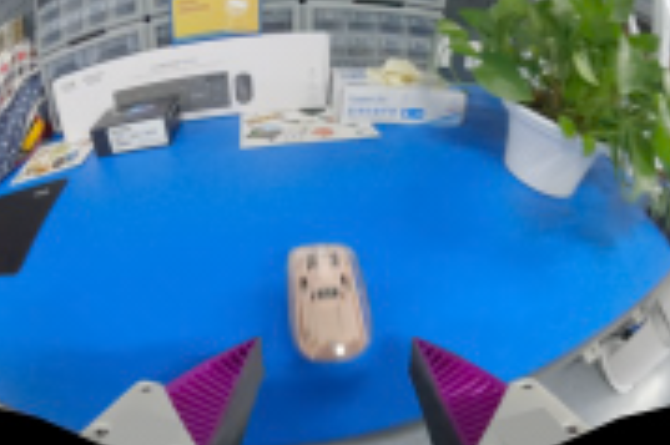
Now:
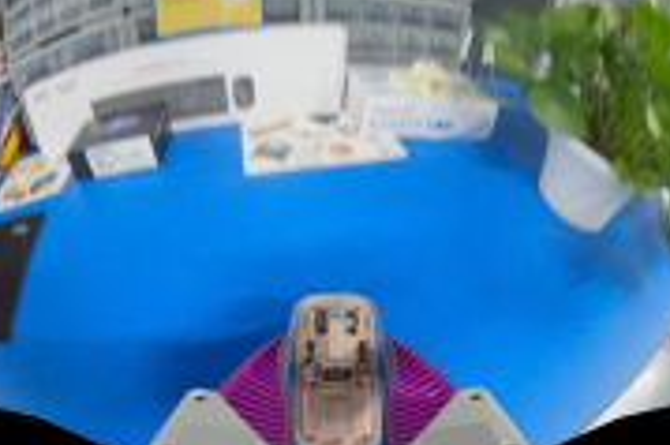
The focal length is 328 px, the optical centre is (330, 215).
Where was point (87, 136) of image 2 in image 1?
[109, 118]
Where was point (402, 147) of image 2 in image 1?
[377, 131]
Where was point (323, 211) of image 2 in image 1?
[302, 172]
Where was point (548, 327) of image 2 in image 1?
[504, 263]
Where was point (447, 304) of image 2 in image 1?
[402, 238]
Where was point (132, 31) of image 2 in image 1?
[152, 36]
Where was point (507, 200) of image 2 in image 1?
[470, 169]
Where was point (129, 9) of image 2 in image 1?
[149, 17]
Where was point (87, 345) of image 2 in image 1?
[93, 267]
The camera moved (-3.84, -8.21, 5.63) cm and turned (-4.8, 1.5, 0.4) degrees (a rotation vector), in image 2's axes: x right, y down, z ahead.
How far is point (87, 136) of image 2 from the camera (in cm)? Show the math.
Match in image 1: (109, 118)
Lens distortion: too large to triangulate
Depth by eye: about 35.6 cm
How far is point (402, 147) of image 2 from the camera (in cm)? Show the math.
Match in image 1: (377, 131)
Lens distortion: small
Corrected for the turn = (377, 131) rotated by (4.8, -1.5, -0.4) degrees = (369, 101)
Disparity in y = 101 - 147 = -46 px
Pixels from centre = 101 - 215 = -114 px
Depth = (focal length * move down - pixels from centre * move ahead) / disparity = (328 * (-8.21) - (-114) * 5.63) / (-46) = (-2692.88 - (-641.82)) / (-46) = -2051.06 / (-46) = 44.6 cm
